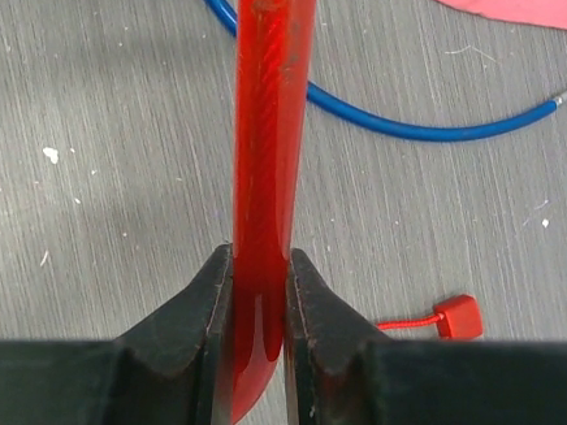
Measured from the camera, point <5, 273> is 304 mm away.
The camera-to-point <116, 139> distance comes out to 330 mm.
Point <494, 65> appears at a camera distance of 456 mm.
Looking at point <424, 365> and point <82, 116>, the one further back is point <82, 116>.
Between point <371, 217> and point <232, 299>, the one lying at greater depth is point <371, 217>.
